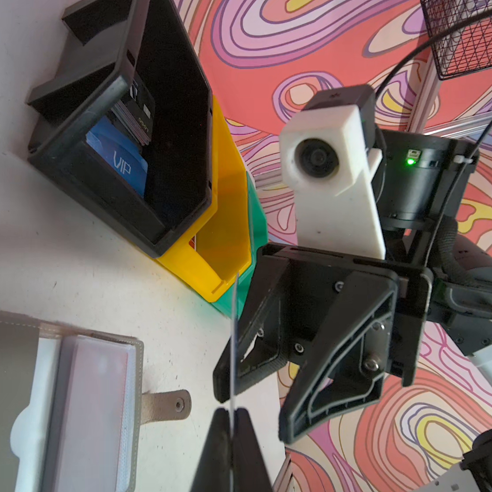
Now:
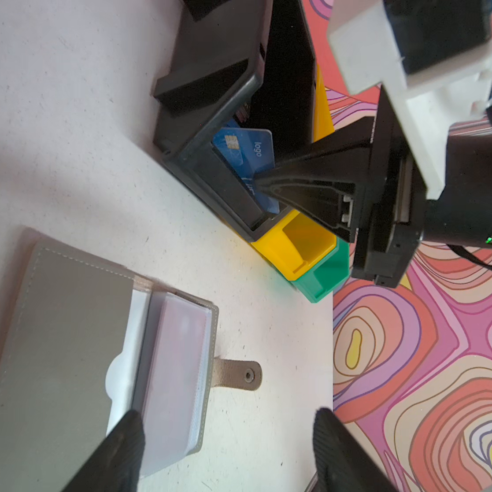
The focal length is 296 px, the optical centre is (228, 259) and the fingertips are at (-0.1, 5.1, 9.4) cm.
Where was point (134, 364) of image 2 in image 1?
[45, 415]
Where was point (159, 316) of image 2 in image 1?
[70, 360]
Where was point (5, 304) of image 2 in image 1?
out of view
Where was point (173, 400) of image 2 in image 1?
[95, 445]
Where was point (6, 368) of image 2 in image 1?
out of view
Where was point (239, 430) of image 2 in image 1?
[178, 464]
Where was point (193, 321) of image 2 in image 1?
[112, 360]
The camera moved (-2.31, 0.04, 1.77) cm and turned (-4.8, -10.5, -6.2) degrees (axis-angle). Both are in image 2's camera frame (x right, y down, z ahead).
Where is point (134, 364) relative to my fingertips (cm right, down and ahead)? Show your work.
In image 1: (45, 415)
Lens distortion: small
With the camera's turn undone = (45, 415) rotated by (4.8, 10.5, 6.2) degrees = (106, 357)
Parallax in x = 106 − 134 = -28 px
Pixels from centre = 106 − 228 = -122 px
Depth = (focal length × move right − pixels from centre × move ahead) ÷ parallax = (296 × (-2.31) − (-122) × 1.77) ÷ (-28) = (-683.76 − (-215.94)) ÷ (-28) = -467.82 ÷ (-28) = 16.7 cm
Right of the camera ≈ -5.3 cm
Down from the camera ≈ 5.6 cm
Offset = (right, down, depth) − fingertips = (-5.3, 5.6, 16.7) − (-0.1, 5.1, 9.4) = (-5.2, 0.5, 7.3) cm
Between the fingers? no
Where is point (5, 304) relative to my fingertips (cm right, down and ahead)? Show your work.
In image 1: out of view, so can't triangulate
Estimated depth ≈ 11.7 cm
Right of the camera = (x − centre x) × depth ÷ focal length = (5 − 228) × 11.7 ÷ 296 = -8.8 cm
Down from the camera = (y − centre y) × depth ÷ focal length = (304 − 259) × 11.7 ÷ 296 = 1.8 cm
Offset = (right, down, depth) − fingertips = (-8.8, 1.8, 11.7) − (-0.1, 5.1, 9.4) = (-8.7, -3.3, 2.3) cm
Between the fingers? no
